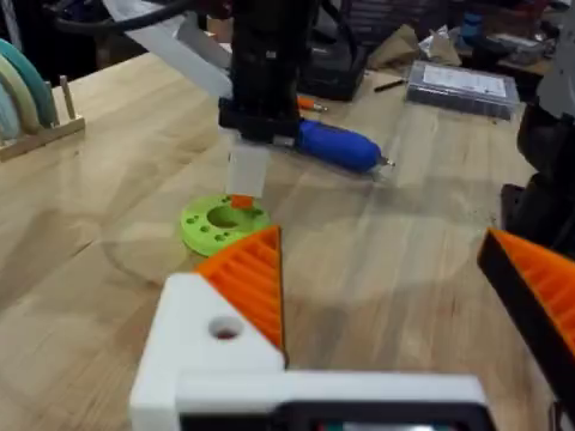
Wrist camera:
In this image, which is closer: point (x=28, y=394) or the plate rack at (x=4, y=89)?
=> Point (x=28, y=394).
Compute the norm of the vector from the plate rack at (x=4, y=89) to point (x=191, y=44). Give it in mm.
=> 286mm.
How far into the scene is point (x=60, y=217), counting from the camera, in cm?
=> 44cm.
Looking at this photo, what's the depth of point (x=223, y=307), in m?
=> 0.14m.
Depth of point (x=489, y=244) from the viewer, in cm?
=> 19cm.
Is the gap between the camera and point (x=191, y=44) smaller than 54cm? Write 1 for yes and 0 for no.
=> 1
